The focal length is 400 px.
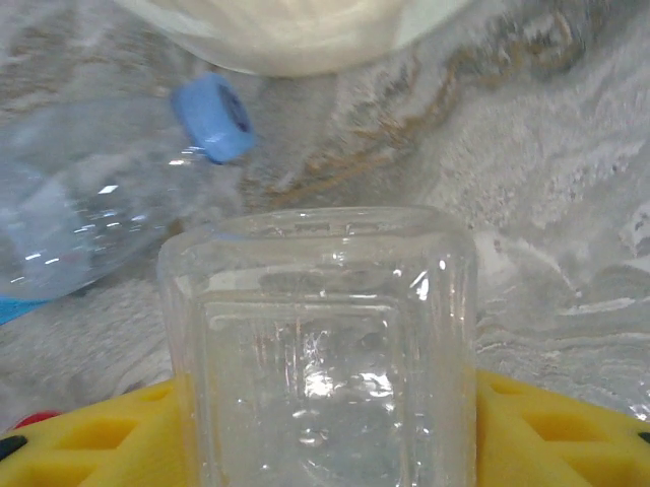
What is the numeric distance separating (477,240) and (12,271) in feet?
0.614

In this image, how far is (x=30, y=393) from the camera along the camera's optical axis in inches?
8.52

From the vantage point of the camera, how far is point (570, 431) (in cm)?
7.1

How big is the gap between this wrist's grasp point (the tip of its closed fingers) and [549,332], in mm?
104

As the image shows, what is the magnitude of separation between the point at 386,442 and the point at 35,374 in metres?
0.228

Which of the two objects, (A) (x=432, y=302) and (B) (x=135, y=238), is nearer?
(A) (x=432, y=302)

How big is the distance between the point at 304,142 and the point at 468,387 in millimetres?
133

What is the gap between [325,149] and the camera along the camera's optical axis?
0.580 feet

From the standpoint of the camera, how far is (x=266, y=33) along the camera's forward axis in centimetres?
13.4

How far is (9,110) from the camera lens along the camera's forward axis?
225 millimetres

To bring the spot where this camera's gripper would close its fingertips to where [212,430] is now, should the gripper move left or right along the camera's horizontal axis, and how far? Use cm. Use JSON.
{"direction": "left", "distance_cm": 2.2}

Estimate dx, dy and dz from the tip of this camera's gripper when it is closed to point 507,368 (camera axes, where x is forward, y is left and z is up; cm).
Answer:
(6.3, -7.1, -1.4)

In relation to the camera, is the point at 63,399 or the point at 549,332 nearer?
the point at 549,332

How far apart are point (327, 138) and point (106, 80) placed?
0.128m

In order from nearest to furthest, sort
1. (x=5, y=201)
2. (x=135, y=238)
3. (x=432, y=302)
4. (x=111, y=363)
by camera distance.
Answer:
(x=432, y=302) → (x=5, y=201) → (x=135, y=238) → (x=111, y=363)

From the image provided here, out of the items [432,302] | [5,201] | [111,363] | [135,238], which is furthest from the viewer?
[111,363]

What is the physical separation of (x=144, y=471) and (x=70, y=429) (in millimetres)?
16

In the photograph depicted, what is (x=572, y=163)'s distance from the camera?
0.498 ft

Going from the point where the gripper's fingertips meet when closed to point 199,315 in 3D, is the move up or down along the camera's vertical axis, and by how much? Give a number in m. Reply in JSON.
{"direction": "up", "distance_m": 0.023}

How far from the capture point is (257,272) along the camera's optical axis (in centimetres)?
7.1

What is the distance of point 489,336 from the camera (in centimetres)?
15.8

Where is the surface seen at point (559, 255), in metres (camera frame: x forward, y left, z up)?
(0.152, -0.090, -0.004)

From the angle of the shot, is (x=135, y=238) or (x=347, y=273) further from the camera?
(x=135, y=238)

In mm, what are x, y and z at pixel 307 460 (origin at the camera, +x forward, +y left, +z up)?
(72, 4, -40)

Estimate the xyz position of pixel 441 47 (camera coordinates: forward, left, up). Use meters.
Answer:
(0.165, -0.048, 0.082)

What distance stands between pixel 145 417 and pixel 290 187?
0.411 feet

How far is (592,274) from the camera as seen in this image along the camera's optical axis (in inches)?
5.87
